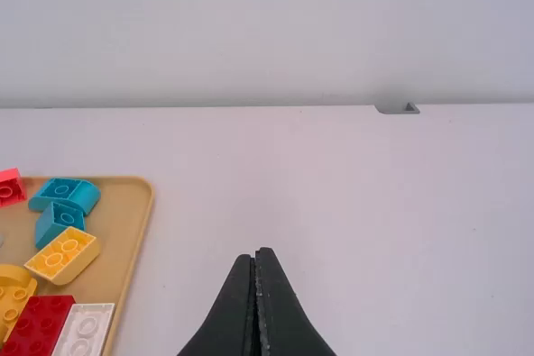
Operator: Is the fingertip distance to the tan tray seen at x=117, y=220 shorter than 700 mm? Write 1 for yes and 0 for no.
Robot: 1
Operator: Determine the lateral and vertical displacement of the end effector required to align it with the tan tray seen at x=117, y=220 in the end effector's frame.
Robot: left by 137 mm, down by 152 mm
